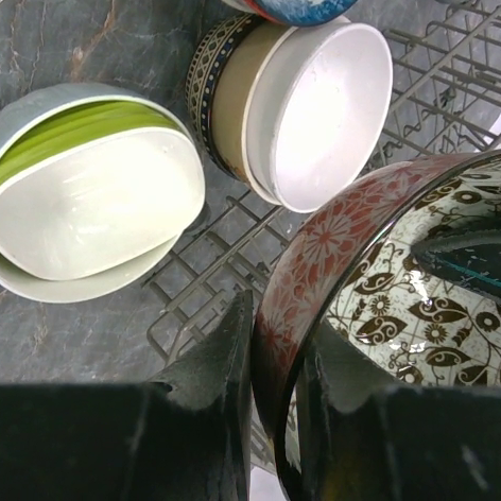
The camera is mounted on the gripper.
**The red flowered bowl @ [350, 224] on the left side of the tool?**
Nope.

